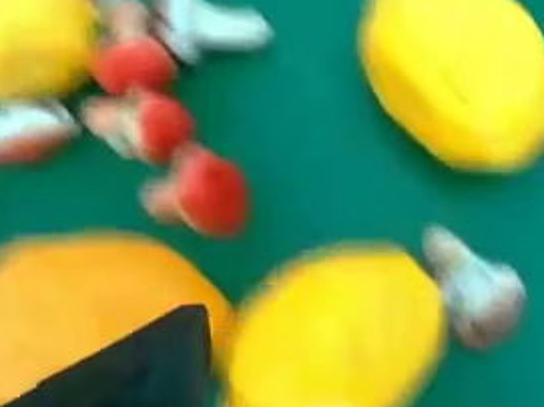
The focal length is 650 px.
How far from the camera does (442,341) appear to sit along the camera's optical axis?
0.726ft

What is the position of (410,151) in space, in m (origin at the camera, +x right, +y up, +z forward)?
(0.052, 0.019, 0.241)

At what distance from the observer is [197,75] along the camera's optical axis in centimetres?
26.2

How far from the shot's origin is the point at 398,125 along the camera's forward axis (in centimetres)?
24.4

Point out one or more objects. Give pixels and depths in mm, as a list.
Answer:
- lemon (332, 345): 185 mm
- orange fruit (81, 313): 198 mm

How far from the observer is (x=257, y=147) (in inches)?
9.86

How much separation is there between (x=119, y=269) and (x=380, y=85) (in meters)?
0.11

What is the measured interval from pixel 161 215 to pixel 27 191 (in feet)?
0.18

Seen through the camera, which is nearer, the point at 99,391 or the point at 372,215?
the point at 99,391

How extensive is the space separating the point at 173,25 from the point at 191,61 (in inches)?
0.61

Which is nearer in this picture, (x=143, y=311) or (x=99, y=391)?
(x=99, y=391)

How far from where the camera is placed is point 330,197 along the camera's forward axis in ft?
0.79

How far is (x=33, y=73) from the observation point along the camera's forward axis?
238 mm

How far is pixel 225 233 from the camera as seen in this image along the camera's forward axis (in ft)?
0.79

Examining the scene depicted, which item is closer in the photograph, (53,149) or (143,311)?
(143,311)

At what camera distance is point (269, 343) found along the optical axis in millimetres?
189

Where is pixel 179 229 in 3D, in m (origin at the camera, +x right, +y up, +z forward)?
(-0.033, -0.010, 0.245)

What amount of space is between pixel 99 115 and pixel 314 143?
0.261ft
